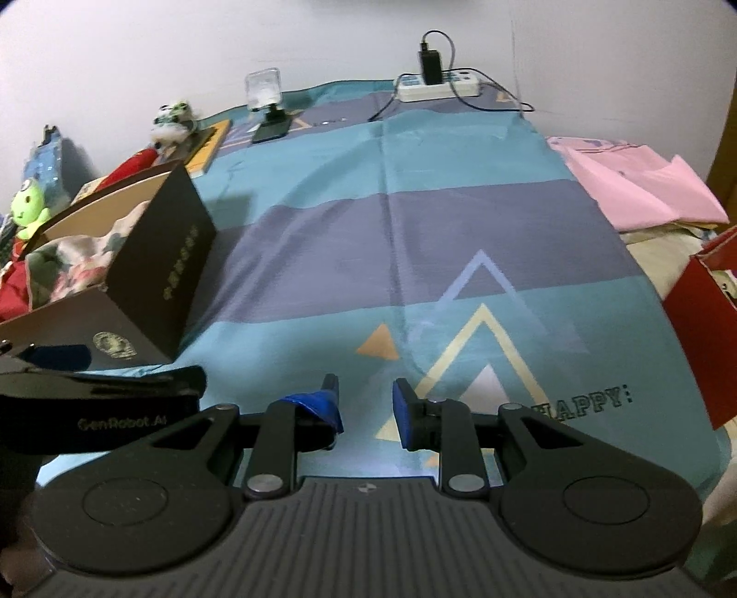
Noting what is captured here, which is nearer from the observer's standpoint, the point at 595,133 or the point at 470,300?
the point at 470,300

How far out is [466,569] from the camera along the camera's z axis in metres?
0.04

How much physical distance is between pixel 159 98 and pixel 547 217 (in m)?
0.81

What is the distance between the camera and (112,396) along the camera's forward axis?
95 millimetres

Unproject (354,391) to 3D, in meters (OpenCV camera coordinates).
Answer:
(-0.010, 0.064, 0.235)

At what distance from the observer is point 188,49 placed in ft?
1.63

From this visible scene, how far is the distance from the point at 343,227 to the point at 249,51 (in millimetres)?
517

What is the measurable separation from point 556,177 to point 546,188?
35mm

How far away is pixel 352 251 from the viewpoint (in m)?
0.32

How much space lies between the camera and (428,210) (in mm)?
346

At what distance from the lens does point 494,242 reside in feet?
1.00

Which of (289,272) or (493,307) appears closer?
(493,307)

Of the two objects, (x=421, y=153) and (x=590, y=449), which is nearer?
(x=590, y=449)

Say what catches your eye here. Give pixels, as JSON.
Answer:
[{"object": "red box", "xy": [700, 322]}]

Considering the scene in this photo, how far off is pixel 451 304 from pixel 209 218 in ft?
0.97

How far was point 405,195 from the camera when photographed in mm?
368

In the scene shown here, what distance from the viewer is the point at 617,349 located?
215mm

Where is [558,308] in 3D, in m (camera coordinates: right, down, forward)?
(0.154, 0.006, 0.249)
